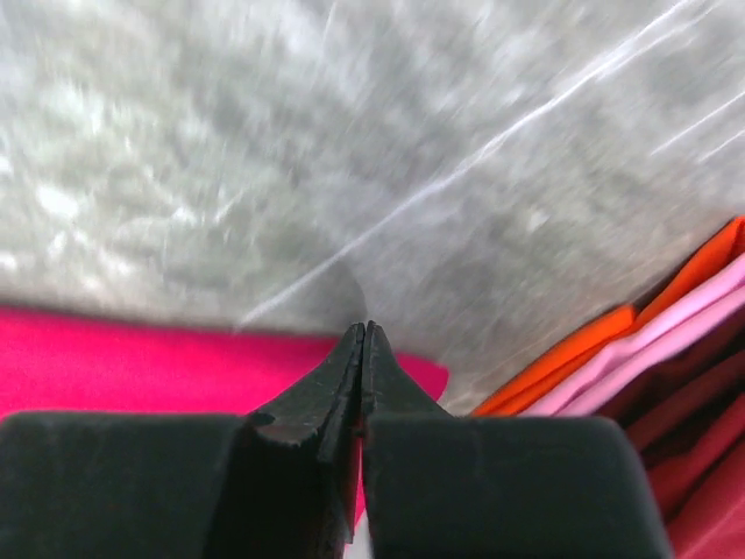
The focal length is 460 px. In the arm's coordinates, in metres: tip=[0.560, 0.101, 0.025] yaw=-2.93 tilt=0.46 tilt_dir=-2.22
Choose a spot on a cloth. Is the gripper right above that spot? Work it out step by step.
Cloth: at (565, 358)
Spot straight below the gripper: (360, 324)
Offset right in the image ~ 0.088 m
Offset up in the image ~ -0.038 m
Image right, in the arm's axes = (cos(yaw), sin(yaw)) = (cos(-2.93), sin(-2.93)) = (-0.978, -0.210)
Image up, in the arm's axes = (-sin(yaw), cos(yaw)) = (0.210, -0.978)
Move = offset right * image right + offset up * image up = 0.088 * (-0.978, -0.210) + (-0.038) * (0.210, -0.978) = (-0.094, 0.019) m
Target = tip + move = (0.560, 0.101) + (-0.094, 0.019) = (0.466, 0.120) m
Distance to move = sqrt((-0.094)**2 + 0.019**2) = 0.096 m
Lined up (within 0.02 m)? 0.096 >= 0.02, so no
